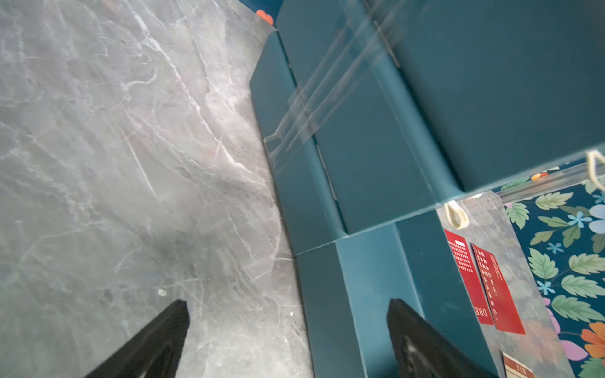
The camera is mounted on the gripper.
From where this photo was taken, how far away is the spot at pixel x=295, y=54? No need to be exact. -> 19 centimetres
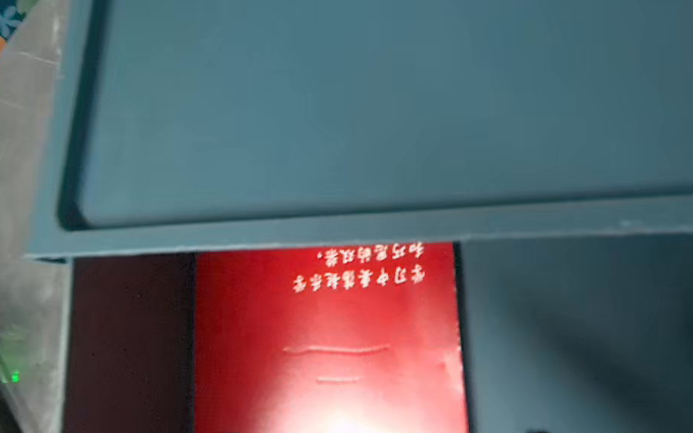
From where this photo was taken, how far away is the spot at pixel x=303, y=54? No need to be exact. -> 12 centimetres
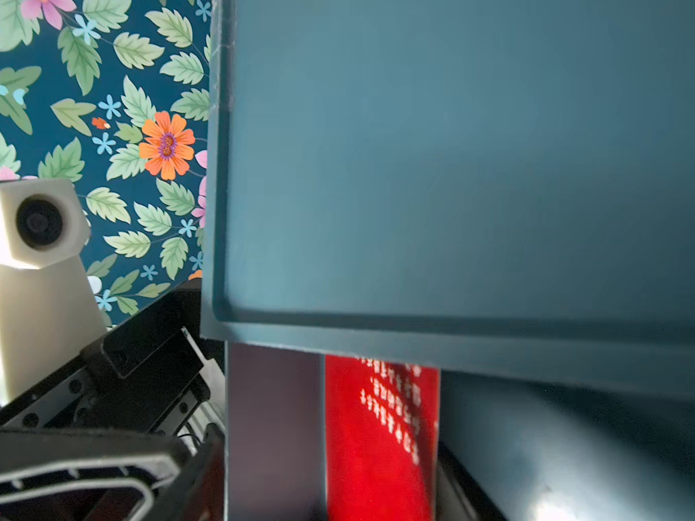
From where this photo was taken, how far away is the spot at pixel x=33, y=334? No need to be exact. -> 12 centimetres
